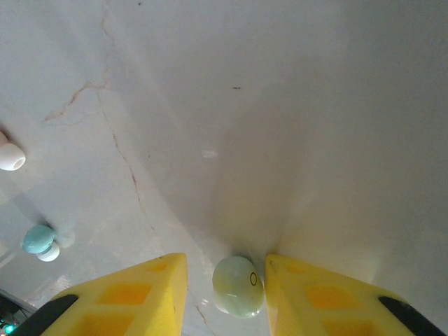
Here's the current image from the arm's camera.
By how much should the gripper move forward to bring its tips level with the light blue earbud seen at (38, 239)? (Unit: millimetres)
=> 49 mm
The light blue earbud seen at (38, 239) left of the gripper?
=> Yes
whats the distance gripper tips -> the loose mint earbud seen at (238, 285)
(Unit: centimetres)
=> 1.0 cm
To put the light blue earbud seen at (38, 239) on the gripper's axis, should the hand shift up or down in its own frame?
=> Down
